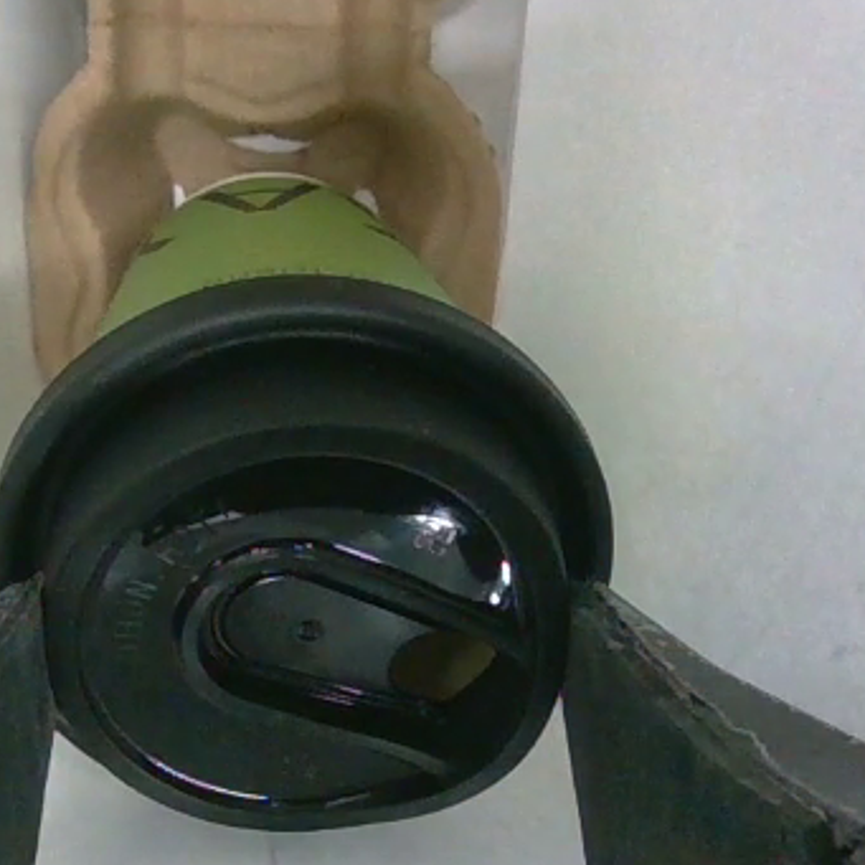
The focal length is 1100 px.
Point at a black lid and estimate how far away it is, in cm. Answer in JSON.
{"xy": [303, 493], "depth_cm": 13.5}
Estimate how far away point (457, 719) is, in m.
0.15
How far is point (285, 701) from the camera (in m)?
0.15
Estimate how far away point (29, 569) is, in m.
0.15
